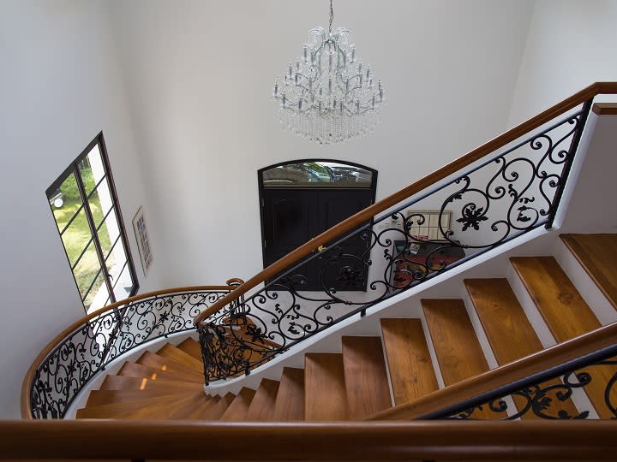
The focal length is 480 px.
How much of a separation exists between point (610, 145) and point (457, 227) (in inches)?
193

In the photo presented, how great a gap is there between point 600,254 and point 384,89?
427cm

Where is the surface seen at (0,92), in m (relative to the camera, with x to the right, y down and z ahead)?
(-2.38, -1.07, 3.71)

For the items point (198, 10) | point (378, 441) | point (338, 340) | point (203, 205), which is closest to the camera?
point (378, 441)

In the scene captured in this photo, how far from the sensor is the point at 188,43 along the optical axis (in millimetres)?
6282

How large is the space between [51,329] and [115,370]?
1306mm

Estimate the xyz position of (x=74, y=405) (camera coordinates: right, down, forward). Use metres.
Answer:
(-2.32, 1.74, 4.77)

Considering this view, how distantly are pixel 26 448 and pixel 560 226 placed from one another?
3109 millimetres

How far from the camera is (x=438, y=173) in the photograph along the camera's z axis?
9.65 feet

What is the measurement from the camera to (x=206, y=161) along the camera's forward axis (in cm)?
715

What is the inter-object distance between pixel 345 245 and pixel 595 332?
674 cm

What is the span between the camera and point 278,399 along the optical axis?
12.1ft

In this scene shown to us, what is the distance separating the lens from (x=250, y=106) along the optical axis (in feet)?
22.0

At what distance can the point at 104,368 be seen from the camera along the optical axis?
539 centimetres

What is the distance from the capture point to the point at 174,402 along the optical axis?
4.64m

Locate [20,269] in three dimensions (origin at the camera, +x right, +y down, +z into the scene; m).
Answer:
(-2.35, 0.32, 3.94)

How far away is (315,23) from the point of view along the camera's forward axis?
6184 millimetres

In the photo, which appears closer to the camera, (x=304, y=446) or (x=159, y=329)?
(x=304, y=446)

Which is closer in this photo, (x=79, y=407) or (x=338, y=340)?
(x=338, y=340)

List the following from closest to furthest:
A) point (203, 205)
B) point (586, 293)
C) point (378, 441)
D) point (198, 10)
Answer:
point (378, 441) → point (586, 293) → point (198, 10) → point (203, 205)

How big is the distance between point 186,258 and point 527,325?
614 cm

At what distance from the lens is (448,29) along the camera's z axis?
6.21 metres
